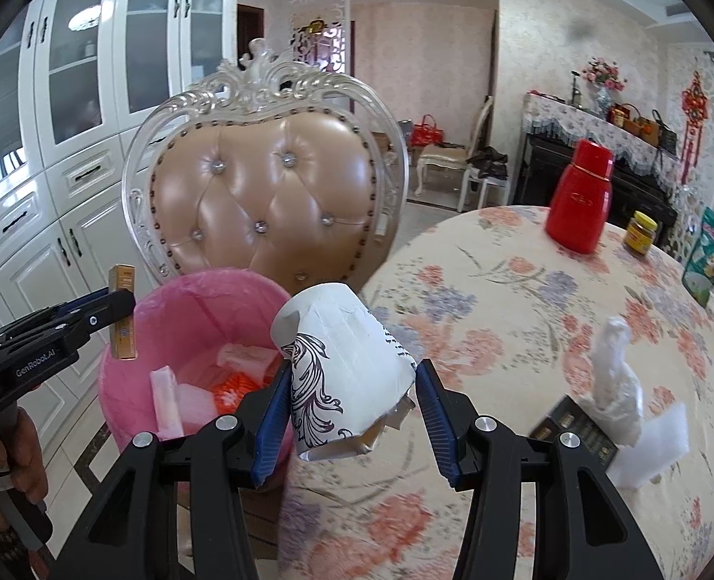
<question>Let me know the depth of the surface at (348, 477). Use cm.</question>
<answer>It's roughly 20 cm from the lens.</answer>
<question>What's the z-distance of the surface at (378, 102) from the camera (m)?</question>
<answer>That's 0.44 m.</answer>
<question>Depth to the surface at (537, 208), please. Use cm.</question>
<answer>The depth is 66 cm.</answer>
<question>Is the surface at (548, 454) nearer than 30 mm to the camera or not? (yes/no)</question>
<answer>no</answer>
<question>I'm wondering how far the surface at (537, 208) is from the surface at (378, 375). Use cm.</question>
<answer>Roughly 77 cm in a straight line.</answer>
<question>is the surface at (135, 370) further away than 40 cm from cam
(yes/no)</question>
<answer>no</answer>
